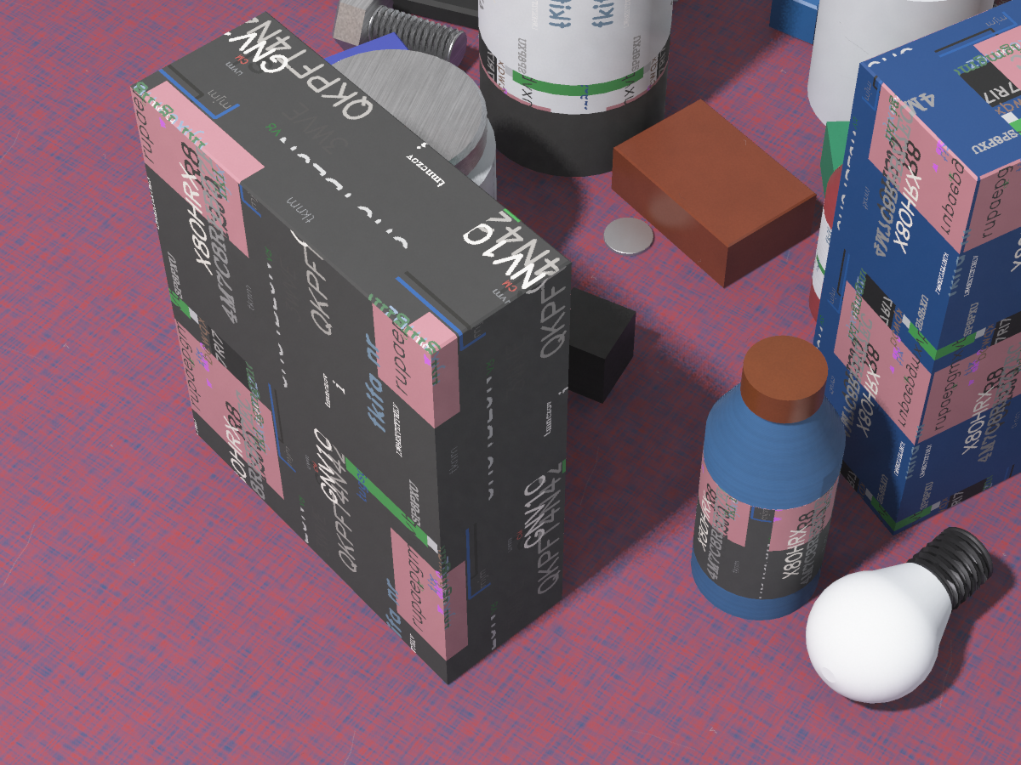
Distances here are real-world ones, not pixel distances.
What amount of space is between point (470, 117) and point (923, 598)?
0.870 feet

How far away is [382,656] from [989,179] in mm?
296

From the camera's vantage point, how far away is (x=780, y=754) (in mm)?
795

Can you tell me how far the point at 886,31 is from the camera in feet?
3.095

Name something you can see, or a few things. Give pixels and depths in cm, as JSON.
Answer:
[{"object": "box", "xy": [713, 192], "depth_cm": 94.2}, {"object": "bolt", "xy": [387, 20], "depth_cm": 102.0}]

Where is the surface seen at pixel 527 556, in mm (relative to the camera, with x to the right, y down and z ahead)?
(6, 65, 794)

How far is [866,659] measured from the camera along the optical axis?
77.5 cm

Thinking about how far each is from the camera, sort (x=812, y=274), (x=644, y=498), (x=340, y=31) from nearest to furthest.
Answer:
1. (x=644, y=498)
2. (x=812, y=274)
3. (x=340, y=31)

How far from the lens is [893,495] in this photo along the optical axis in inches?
33.17

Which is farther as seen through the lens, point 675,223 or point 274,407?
point 675,223

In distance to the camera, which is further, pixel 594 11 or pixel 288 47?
pixel 594 11

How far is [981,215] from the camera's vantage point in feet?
2.352

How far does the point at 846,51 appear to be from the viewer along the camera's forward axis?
966mm

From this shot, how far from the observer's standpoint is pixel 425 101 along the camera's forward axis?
0.872 meters

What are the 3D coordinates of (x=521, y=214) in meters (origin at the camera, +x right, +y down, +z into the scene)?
(0.005, -0.077, 0.972)

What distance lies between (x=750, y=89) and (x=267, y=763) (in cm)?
42.0

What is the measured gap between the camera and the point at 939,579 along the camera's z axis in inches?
31.54

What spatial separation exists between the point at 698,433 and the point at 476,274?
0.235 meters
